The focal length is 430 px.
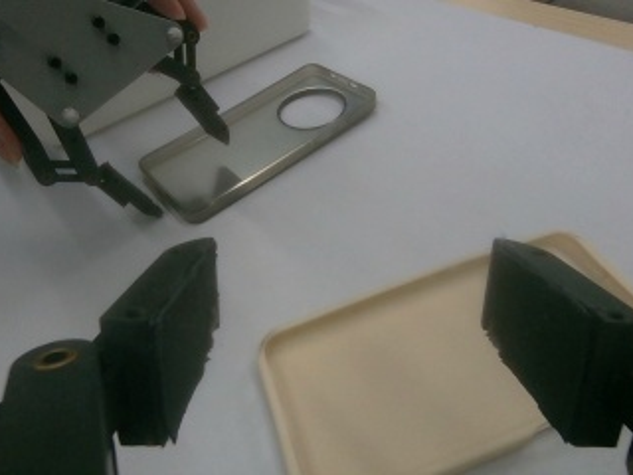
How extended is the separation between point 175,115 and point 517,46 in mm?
291

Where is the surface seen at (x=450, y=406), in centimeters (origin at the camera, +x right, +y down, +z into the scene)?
(5.5, 6.9, 17.6)

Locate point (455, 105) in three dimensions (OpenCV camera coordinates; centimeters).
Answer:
(10.2, -9.6, 31.5)

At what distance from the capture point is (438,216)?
24.6cm

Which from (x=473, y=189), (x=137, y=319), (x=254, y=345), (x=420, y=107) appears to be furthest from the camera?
(x=420, y=107)

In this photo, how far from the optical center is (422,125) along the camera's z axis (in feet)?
1.00

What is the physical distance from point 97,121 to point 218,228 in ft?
0.52

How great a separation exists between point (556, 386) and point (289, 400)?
131mm

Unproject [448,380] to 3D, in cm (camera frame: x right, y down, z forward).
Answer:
(5.6, 6.1, 18.3)

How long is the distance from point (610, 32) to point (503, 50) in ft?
0.43

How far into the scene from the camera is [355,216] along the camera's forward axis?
253 mm

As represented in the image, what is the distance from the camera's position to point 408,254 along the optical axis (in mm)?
231

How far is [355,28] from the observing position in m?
0.41

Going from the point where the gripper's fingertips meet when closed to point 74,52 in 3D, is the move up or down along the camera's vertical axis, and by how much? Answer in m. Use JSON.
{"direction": "up", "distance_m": 0.081}

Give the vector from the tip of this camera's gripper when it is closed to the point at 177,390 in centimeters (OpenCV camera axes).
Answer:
(-3.2, 2.0, -4.0)

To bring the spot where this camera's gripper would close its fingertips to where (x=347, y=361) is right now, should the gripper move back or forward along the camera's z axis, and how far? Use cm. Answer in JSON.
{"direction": "forward", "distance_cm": 8.2}

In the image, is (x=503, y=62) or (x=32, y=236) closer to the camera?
(x=32, y=236)

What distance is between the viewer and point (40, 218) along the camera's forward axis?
282 millimetres

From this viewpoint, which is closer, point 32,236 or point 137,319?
point 137,319

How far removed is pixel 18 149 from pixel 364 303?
187 millimetres

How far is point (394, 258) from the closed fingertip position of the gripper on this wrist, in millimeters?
123

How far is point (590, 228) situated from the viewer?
0.23 meters

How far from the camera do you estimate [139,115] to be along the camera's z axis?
35.0cm

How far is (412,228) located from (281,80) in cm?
19.3

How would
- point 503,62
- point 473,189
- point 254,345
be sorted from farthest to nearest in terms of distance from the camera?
point 503,62 → point 473,189 → point 254,345

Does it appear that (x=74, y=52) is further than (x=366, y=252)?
No

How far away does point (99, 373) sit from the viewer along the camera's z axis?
62 millimetres
